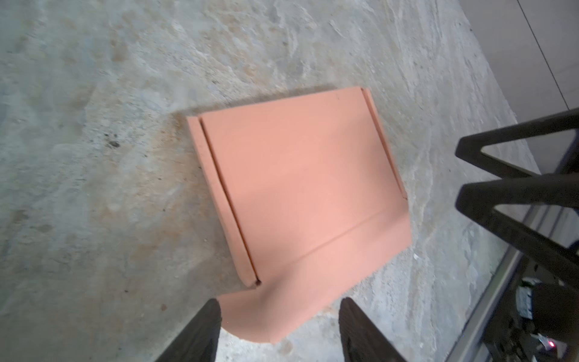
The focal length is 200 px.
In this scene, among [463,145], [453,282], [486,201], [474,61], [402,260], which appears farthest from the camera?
[474,61]

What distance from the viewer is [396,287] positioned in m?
0.211

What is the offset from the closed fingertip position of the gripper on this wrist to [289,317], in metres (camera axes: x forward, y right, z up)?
(0.035, 0.007, -0.024)

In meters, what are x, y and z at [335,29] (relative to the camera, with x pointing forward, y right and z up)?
(0.241, 0.067, 0.182)

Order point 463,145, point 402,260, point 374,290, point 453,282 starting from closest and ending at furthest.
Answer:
point 463,145 → point 374,290 → point 402,260 → point 453,282

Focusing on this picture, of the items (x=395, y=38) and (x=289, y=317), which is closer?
(x=289, y=317)

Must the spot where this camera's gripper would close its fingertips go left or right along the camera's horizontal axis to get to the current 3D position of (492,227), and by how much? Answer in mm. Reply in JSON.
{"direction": "right", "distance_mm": 115}

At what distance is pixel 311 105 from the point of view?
157 millimetres

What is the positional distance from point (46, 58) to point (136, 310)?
16.6 cm

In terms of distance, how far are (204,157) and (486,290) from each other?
37.8cm

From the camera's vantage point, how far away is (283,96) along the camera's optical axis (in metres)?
0.198

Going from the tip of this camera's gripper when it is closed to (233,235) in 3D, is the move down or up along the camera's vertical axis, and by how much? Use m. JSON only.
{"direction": "up", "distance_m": 0.027}

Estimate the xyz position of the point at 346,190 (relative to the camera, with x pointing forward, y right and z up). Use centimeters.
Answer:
(15.5, 5.1, 0.1)

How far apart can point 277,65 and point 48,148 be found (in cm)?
18.5

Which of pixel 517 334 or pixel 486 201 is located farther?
pixel 517 334

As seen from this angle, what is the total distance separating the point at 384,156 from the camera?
177mm

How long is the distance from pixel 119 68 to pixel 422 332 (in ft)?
1.172

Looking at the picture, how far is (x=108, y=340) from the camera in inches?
4.80

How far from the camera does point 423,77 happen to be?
293 millimetres

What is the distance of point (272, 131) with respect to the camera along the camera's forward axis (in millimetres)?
140

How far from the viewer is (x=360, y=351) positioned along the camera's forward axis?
0.068m

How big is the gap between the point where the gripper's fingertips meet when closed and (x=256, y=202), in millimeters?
57

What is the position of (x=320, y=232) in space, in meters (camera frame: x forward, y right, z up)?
(0.141, 0.028, -0.026)

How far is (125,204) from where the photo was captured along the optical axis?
13.7 centimetres

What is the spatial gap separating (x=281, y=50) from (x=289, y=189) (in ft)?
0.496

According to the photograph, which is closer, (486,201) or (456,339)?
(486,201)
